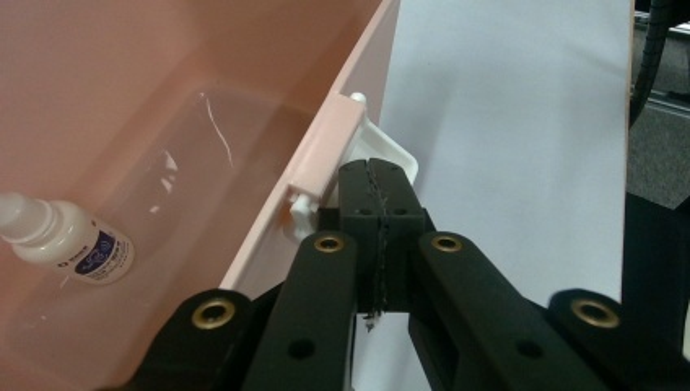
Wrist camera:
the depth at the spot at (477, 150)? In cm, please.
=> 25 cm
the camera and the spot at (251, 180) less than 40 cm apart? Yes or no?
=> yes
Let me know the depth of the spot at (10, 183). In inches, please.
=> 7 in
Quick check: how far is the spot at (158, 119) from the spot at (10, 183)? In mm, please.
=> 99 mm
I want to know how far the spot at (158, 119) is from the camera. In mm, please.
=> 255 mm
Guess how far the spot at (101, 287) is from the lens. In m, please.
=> 0.20 m
